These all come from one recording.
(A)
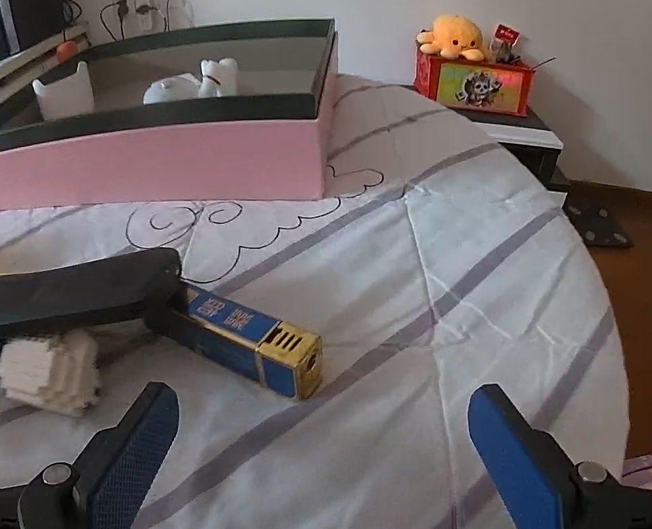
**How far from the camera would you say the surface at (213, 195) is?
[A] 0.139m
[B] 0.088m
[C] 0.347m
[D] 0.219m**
D

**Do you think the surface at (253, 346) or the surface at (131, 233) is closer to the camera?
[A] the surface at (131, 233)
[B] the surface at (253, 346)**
B

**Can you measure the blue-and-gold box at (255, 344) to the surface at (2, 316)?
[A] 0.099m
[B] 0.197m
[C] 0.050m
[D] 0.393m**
A

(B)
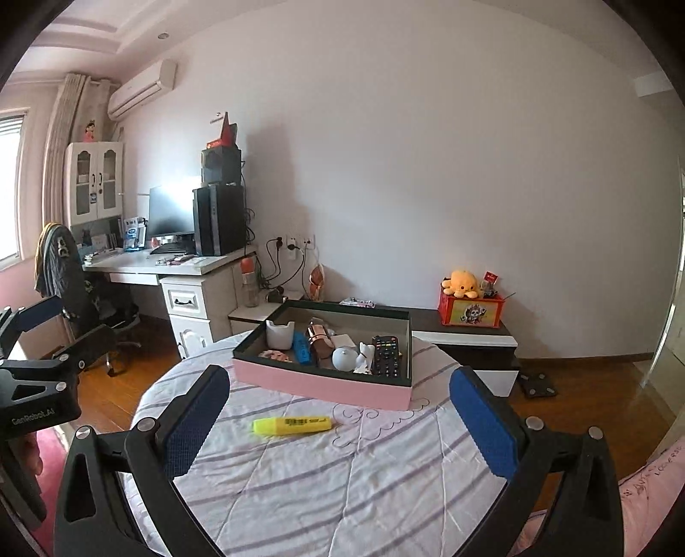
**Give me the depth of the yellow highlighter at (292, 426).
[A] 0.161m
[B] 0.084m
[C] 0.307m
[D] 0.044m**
C

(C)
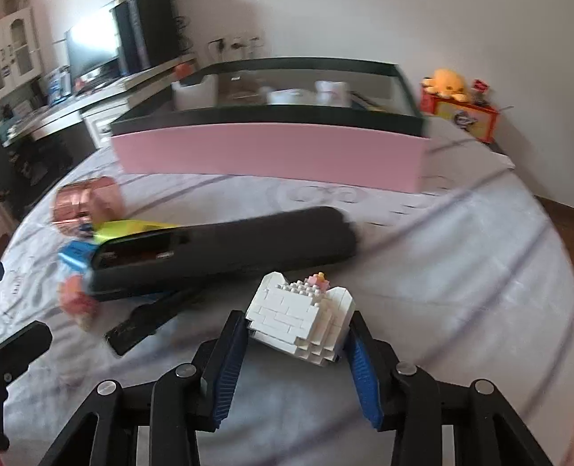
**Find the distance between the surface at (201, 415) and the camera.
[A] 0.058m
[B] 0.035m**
A

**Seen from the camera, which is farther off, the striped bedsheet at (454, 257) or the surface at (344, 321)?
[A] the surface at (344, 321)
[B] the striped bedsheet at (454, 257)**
B

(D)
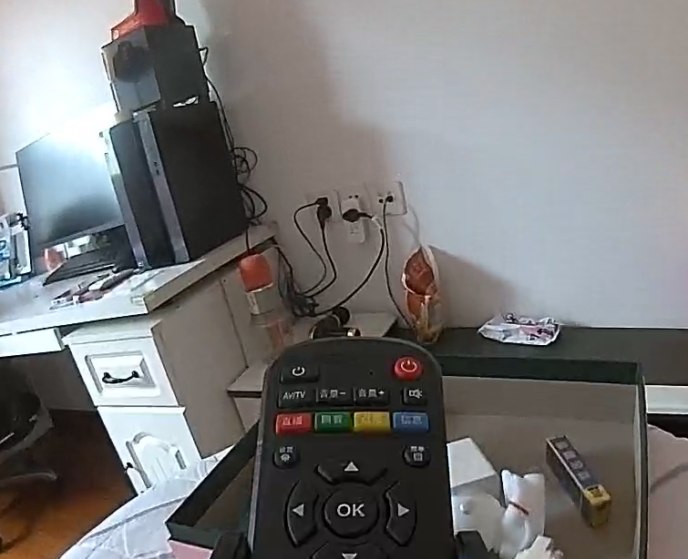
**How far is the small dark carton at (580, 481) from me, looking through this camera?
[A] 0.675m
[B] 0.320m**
B

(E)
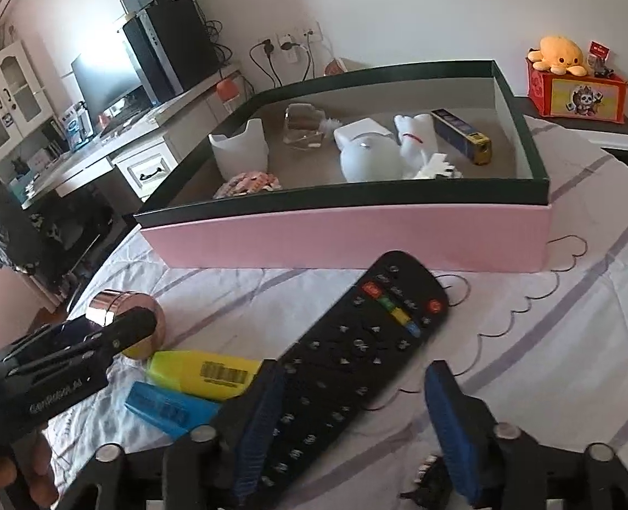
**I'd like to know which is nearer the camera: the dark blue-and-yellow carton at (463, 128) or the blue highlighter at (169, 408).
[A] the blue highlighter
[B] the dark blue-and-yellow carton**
A

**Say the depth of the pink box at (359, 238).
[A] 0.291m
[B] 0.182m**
B

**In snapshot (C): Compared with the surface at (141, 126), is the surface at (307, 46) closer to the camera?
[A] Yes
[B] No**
B

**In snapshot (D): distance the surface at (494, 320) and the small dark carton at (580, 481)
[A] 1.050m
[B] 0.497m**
A

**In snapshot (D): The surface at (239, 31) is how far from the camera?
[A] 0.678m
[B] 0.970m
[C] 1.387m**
C

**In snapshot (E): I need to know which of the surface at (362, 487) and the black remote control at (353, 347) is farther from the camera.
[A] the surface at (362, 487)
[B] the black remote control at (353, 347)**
B

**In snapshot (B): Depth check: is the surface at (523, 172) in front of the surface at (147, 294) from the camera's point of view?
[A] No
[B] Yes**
B

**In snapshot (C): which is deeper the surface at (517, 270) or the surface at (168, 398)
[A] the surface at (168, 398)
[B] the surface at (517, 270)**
B

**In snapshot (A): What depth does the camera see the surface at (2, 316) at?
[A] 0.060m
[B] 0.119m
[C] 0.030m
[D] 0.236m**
B

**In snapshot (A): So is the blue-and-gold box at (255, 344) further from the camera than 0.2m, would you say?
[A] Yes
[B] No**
B

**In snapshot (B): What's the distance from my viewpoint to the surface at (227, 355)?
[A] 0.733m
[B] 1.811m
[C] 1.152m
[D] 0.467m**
D

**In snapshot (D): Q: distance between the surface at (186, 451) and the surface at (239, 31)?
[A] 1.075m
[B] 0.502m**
A

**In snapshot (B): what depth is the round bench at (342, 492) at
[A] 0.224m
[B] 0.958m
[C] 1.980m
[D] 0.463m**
A

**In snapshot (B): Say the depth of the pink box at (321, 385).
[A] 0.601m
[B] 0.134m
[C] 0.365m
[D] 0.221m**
C

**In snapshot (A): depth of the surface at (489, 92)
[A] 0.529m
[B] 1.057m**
B

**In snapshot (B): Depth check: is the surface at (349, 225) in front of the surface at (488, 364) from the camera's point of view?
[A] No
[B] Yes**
A

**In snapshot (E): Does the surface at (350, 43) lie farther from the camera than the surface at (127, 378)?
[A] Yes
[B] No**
A

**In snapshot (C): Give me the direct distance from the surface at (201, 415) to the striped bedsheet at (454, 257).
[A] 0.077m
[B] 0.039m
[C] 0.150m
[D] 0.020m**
C

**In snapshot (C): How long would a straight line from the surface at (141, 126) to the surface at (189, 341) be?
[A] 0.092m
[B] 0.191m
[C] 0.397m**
B

